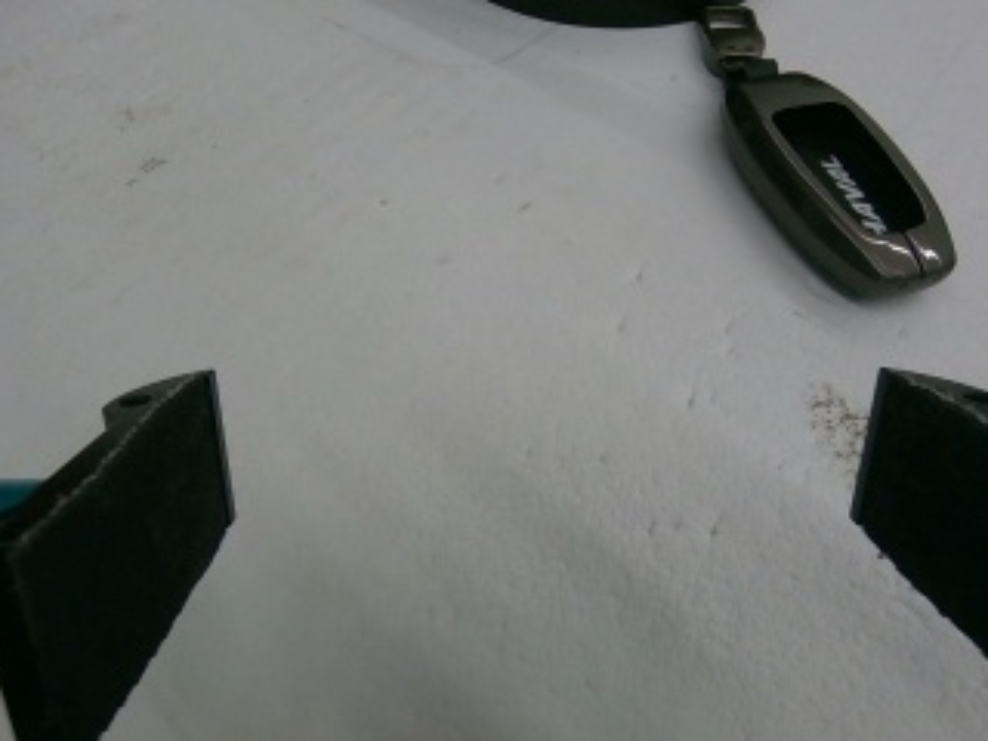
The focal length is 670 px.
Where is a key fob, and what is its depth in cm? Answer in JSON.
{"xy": [832, 177], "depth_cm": 19.6}
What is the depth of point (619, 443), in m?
0.160
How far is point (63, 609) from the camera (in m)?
0.060
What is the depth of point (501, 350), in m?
0.176
